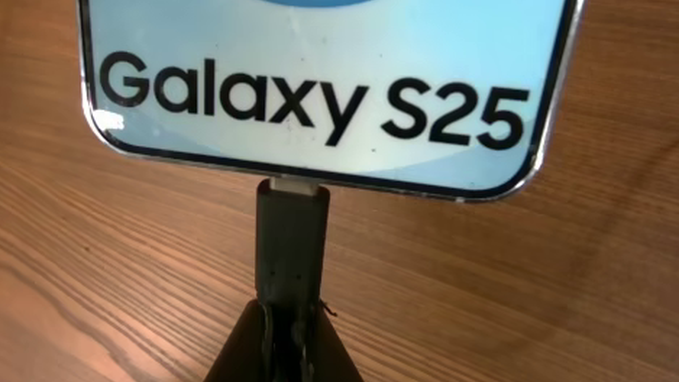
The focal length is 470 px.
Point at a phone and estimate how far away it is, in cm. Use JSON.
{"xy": [329, 28], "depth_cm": 6.7}
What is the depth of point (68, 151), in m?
0.478
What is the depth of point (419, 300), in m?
0.325
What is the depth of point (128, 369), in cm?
41.8
